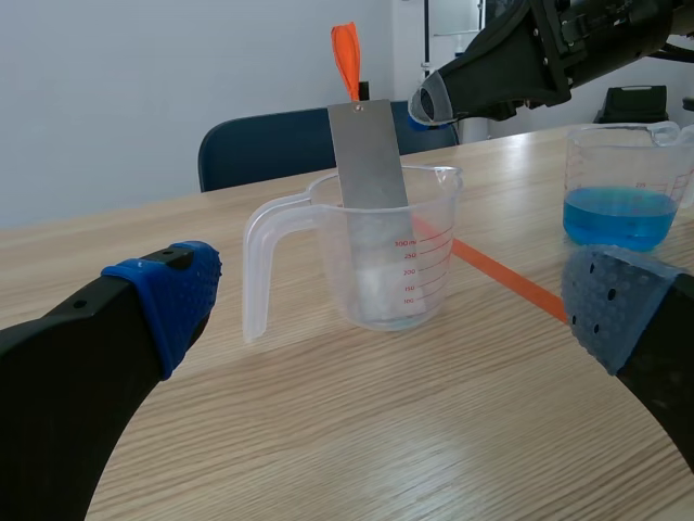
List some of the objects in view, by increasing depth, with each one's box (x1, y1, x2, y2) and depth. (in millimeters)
clear plastic measuring cup: [243, 167, 463, 341], 234 mm
orange tape strip: [452, 239, 567, 322], 292 mm
clear plastic measuring cup: [564, 122, 694, 251], 302 mm
blue liquid: [564, 187, 678, 251], 312 mm
dark blue chair: [198, 102, 459, 192], 678 mm

